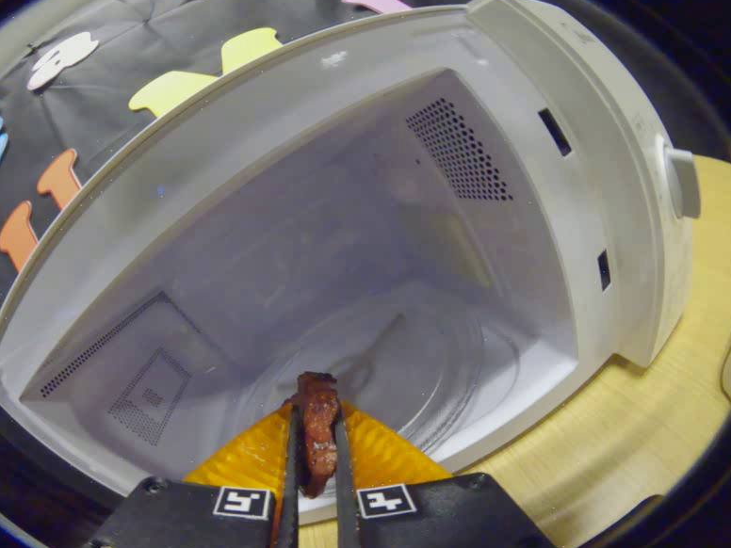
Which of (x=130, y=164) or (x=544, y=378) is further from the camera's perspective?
(x=544, y=378)

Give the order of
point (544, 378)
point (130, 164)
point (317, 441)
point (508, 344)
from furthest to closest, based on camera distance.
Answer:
point (508, 344) → point (544, 378) → point (317, 441) → point (130, 164)

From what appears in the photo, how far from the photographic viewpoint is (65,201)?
1.190 feet

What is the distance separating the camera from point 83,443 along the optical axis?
7.8 centimetres

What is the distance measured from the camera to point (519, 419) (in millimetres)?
151

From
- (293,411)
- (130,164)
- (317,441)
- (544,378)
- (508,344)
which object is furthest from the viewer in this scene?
(508,344)

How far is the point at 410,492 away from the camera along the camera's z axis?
0.057 meters

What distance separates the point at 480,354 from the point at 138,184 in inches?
9.55

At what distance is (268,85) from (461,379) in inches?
9.04

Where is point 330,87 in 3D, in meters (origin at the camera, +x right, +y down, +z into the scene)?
(-0.007, -0.065, 0.075)

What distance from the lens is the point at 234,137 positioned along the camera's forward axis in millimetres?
73

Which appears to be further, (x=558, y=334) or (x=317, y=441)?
(x=558, y=334)

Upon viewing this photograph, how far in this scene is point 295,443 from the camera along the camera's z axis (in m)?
0.089

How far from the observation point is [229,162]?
0.074 meters

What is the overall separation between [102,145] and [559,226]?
2.307 ft

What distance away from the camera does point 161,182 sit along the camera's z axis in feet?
0.231

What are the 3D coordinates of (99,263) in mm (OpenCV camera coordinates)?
(-87, -6, 71)

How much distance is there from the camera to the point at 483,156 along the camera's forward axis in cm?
12.9

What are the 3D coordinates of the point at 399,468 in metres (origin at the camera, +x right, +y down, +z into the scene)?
(0.015, 0.068, 0.076)

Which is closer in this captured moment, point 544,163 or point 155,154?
point 155,154

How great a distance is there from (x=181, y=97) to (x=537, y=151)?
0.628m

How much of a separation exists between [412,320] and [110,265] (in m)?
0.271

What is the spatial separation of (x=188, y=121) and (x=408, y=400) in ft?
0.774
